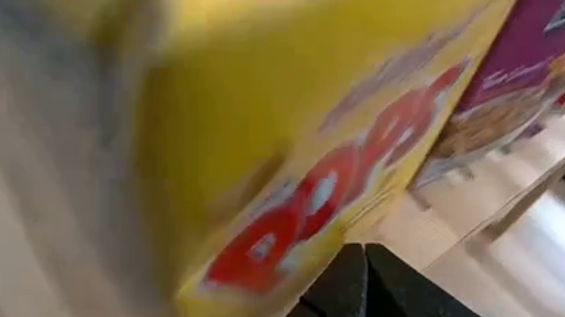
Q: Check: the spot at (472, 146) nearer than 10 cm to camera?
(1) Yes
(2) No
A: 2
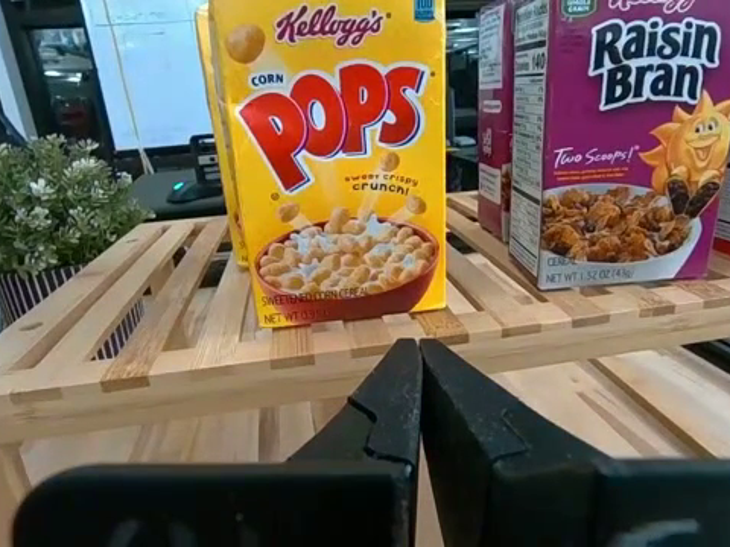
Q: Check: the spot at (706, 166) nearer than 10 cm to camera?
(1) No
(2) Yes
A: 1
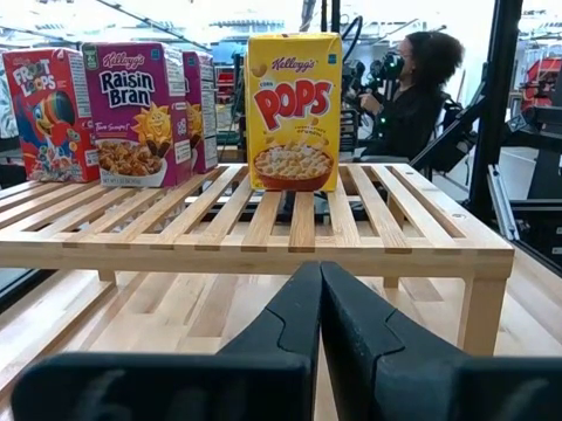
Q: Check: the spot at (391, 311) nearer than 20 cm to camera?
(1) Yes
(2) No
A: 1
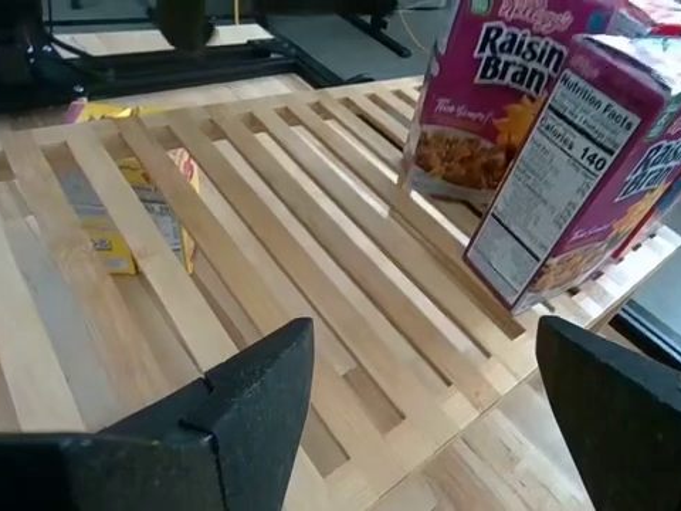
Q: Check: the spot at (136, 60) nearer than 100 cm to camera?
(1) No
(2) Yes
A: 2
